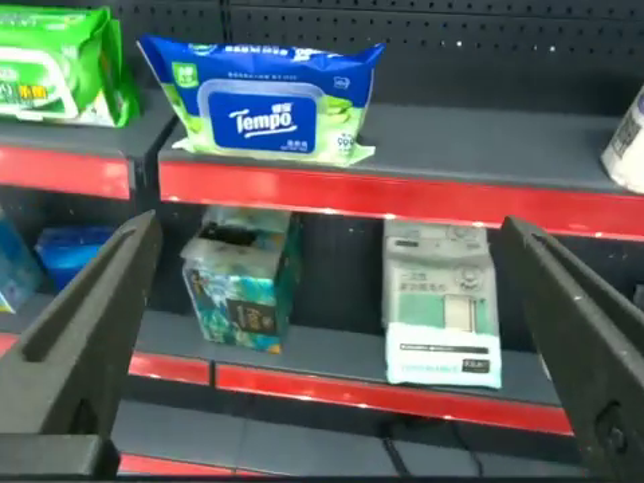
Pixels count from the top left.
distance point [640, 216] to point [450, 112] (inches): 8
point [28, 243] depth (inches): 32
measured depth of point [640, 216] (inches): 16
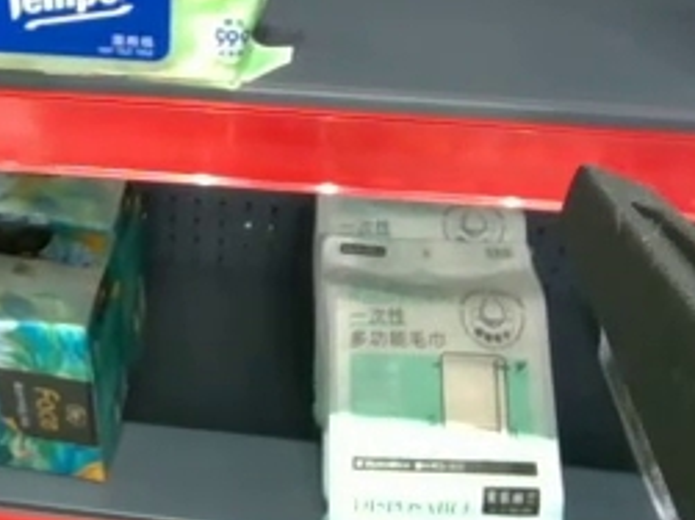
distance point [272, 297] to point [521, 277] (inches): 8
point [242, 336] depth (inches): 32
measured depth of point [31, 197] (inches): 25
